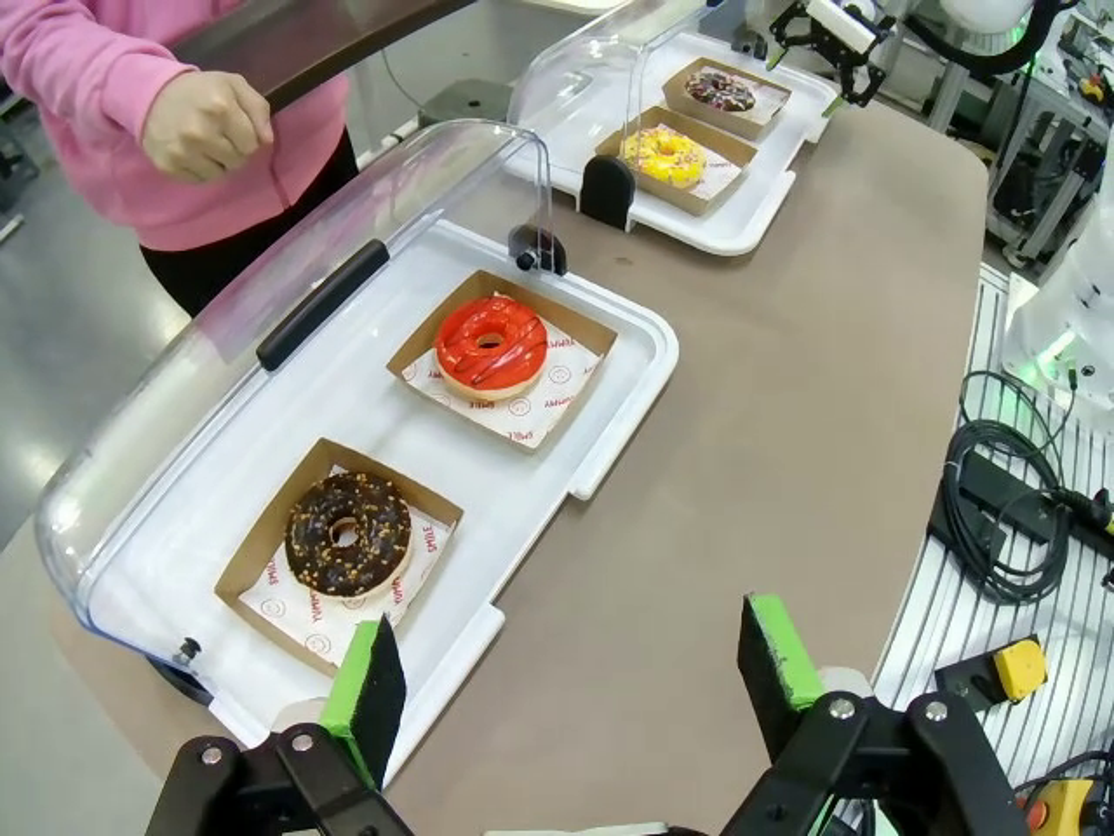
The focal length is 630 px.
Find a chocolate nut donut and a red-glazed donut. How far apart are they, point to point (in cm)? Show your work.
Chocolate nut donut: at (350, 523), depth ≈ 41.8 cm
Red-glazed donut: at (493, 340), depth ≈ 50.4 cm
Gap across the image ≈ 16.5 cm
Depth gap = 50.4 − 41.8 = 8.6 cm
Total distance = √(gap across the image² + depth gap²) = √(16.5² + 8.6²) = 18.6 cm
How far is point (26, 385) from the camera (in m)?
1.564
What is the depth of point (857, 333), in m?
0.562
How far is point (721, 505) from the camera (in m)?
0.469
